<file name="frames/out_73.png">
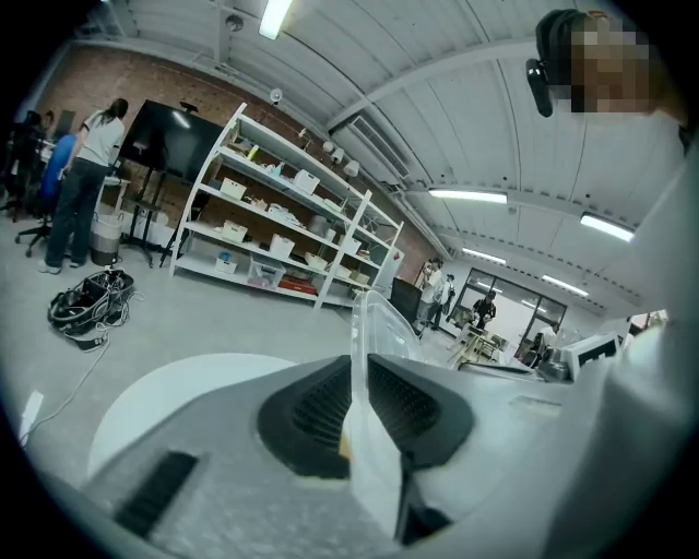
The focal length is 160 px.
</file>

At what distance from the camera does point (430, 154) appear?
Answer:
The camera is 2.24m from point (430, 154).
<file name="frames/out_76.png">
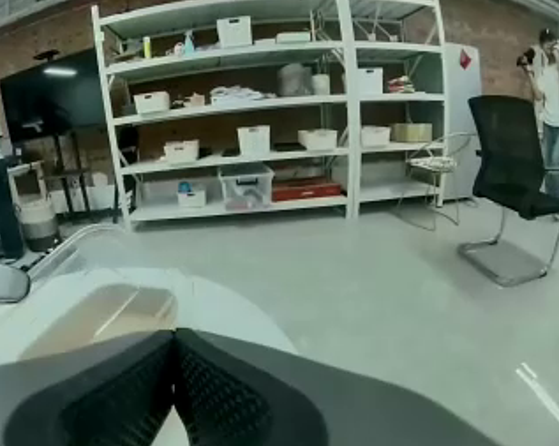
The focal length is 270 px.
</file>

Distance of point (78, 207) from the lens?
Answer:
2.51m.
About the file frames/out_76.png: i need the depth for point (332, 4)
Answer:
Maybe 2.14m.
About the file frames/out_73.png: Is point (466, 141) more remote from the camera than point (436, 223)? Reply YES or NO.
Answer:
NO
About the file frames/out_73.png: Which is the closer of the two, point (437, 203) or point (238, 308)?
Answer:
Closer: point (238, 308)
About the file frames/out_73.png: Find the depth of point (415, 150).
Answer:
Approximately 2.31m.
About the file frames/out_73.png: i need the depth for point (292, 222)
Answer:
Point (292, 222) sits about 2.15m away.
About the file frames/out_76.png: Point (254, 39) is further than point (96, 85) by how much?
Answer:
Looks like 0.63m.
